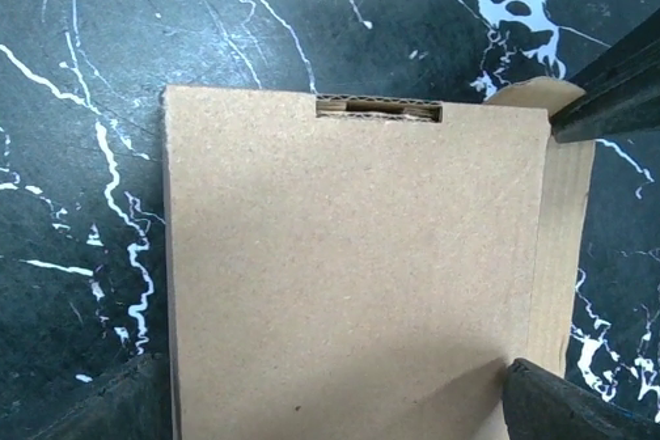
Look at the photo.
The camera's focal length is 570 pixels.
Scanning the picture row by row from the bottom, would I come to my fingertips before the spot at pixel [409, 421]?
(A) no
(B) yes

A

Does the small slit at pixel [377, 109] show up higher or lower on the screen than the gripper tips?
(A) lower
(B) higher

B

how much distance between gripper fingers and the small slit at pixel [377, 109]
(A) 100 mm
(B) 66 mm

B

